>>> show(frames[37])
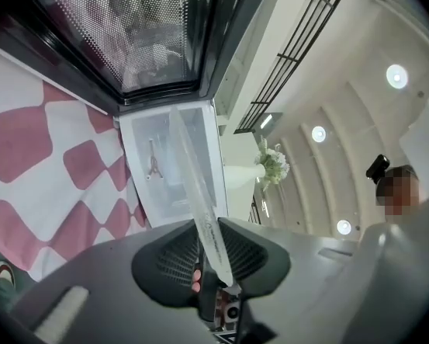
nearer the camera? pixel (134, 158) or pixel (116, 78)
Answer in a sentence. Between pixel (134, 158) and pixel (116, 78), the one closer to the camera is pixel (116, 78).
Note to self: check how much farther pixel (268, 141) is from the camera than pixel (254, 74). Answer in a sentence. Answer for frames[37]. The distance from the camera to pixel (268, 141) minus the distance to pixel (254, 74) comes out to 2644 mm.
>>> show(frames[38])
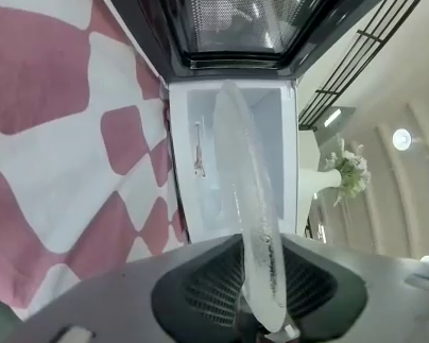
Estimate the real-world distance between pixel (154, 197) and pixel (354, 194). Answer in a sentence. Going straight from pixel (154, 197) to pixel (354, 194) covers 542 mm.
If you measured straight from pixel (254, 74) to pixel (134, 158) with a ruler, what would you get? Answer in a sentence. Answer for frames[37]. Between pixel (254, 74) and pixel (134, 158), the distance is 2873 mm.
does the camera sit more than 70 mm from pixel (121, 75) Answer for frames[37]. yes
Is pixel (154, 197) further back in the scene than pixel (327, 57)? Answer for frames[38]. no
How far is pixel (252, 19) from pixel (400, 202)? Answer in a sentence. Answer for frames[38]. The Euclidean distance from pixel (252, 19) to pixel (400, 202) measures 4792 mm.
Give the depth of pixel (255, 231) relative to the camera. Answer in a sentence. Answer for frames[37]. Pixel (255, 231) appears at a camera distance of 79 mm.
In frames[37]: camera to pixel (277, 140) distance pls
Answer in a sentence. Pixel (277, 140) has a depth from the camera of 4551 mm.
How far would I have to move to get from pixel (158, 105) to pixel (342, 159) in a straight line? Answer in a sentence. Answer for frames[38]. As the crow flies, pixel (158, 105) to pixel (342, 159) is 518 mm.
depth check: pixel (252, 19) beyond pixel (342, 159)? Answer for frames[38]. no
